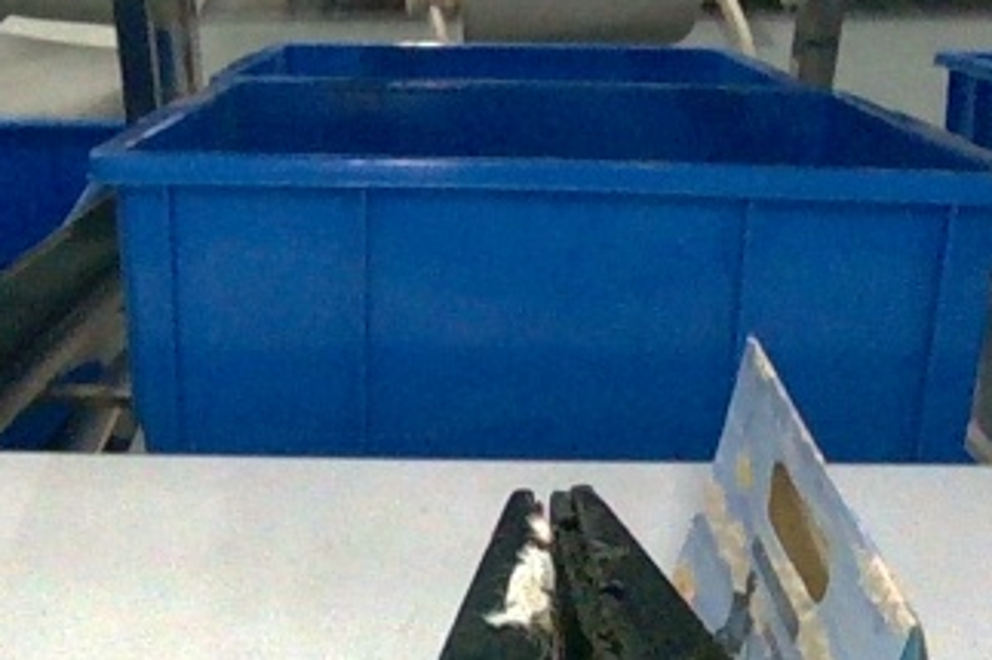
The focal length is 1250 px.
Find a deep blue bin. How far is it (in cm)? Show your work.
Pixel: (379, 268)
Edge pixels: (125, 263), (991, 281)
Size in pixels = √((991 − 125)² + (281 − 263)²) = 866 px
True size ≈ 43.8 cm
Depth = focal length × true size / size in pixels = 1250 × 43.8 / 866 = 63.2 cm
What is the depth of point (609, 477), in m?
0.567
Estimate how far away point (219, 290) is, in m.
0.635
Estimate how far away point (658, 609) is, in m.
0.083
